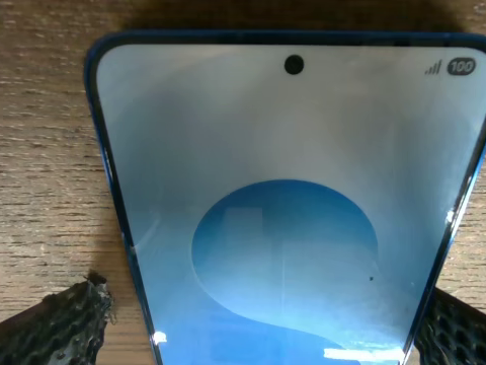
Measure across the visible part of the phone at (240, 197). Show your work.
True size ≈ 7.6 cm
Edges: (113, 197), (468, 197)
Apparent size = 468 − 113 = 355 px
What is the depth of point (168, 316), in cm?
8.9
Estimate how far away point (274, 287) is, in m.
0.083
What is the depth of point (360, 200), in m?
0.070
